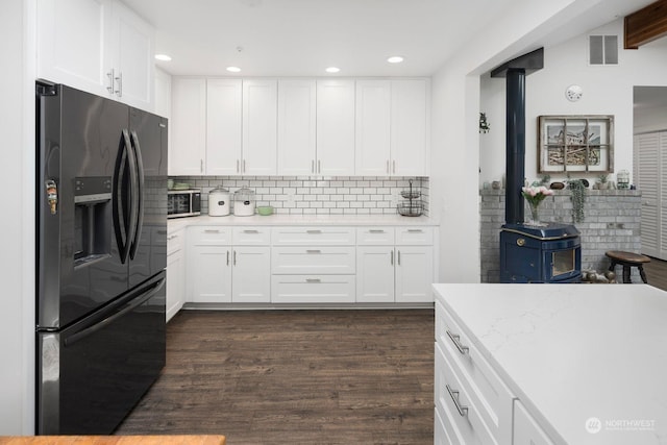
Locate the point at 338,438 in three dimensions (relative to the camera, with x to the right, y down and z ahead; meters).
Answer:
(0.02, 1.09, 2.12)

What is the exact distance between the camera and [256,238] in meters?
4.18

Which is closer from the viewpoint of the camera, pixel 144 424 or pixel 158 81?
pixel 144 424

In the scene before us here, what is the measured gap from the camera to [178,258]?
154 inches

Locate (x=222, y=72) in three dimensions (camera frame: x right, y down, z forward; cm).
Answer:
(-113, -153, 431)

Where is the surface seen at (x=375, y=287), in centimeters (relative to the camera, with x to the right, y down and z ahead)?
(43, 66, 427)

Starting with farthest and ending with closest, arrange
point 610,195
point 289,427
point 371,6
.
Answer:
point 610,195, point 371,6, point 289,427

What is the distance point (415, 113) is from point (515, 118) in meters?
1.08

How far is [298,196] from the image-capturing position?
492cm

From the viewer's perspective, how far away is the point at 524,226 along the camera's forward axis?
11.9 ft

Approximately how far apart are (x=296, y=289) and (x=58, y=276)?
8.91 ft

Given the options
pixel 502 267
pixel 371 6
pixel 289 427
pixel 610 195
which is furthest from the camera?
pixel 610 195

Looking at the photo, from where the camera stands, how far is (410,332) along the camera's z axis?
364cm

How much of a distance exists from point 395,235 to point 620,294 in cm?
268

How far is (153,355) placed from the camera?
2617 millimetres

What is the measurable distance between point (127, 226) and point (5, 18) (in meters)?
1.01

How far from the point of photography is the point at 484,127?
4.29 m

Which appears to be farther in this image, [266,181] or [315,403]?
[266,181]

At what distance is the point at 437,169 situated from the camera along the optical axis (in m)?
4.31

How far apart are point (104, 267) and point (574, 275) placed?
3.60 metres

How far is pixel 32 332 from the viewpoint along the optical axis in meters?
1.65

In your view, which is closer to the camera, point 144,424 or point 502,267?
point 144,424

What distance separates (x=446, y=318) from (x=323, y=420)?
3.82ft
